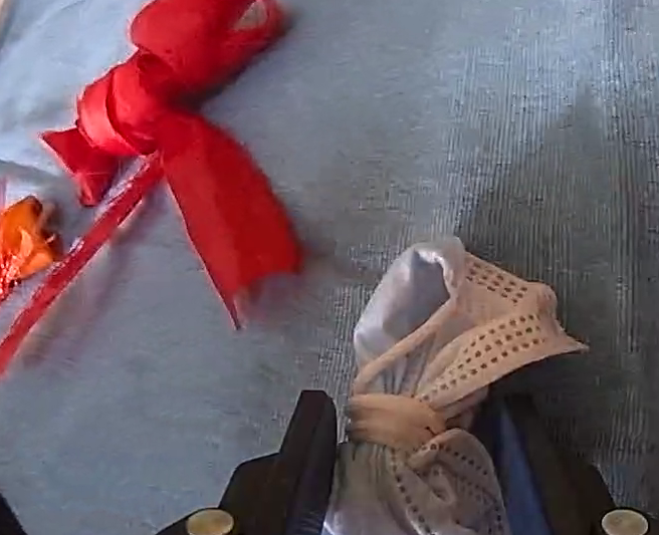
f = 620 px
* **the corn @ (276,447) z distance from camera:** corn not found
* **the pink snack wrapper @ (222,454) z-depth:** can't see any pink snack wrapper
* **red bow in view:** 1
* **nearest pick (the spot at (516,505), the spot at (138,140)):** the spot at (516,505)
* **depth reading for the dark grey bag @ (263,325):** not in view
